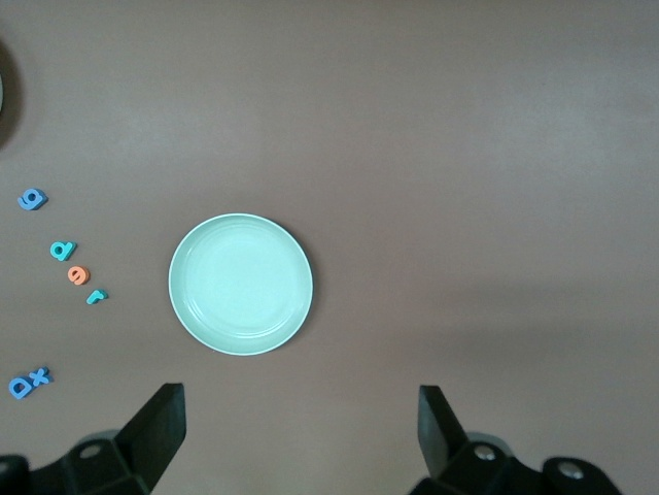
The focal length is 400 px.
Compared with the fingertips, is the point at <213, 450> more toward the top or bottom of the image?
Bottom
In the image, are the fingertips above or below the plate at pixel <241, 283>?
Below
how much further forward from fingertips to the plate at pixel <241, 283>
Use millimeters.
Approx. 400 millimeters
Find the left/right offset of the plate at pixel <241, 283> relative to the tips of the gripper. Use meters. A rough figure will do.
0.11 meters to the left
